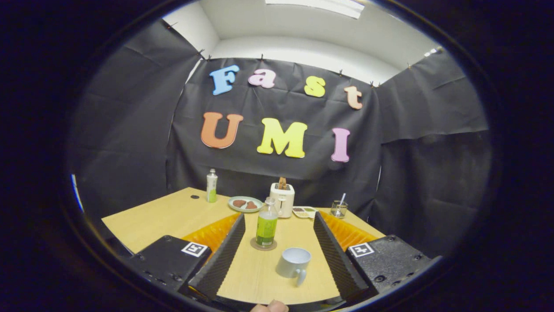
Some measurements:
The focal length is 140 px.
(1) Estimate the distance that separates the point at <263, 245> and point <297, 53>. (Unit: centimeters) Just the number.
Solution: 179.4
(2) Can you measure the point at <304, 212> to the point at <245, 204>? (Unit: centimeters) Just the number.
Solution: 34.2
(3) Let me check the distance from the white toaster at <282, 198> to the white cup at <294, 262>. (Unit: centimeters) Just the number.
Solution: 43.6
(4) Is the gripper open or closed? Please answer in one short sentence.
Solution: The gripper is open.
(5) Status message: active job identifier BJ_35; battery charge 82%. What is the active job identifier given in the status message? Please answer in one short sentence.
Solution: The active job identifier is BJ_35.
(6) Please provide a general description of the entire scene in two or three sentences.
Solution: The wide-angle view shows a light wooden table surrounded by dark curtains, with colourful letters spelling "Fast UMI" on the rear curtain. On the table are two bottles with green lower portions, a plate of food, a white toaster holding bread, a pale mug and a few other small items. Two gripper jaws with dark inner surfaces and orange sides extend into the view from the lower edge.
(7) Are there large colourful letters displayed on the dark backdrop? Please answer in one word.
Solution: Yes
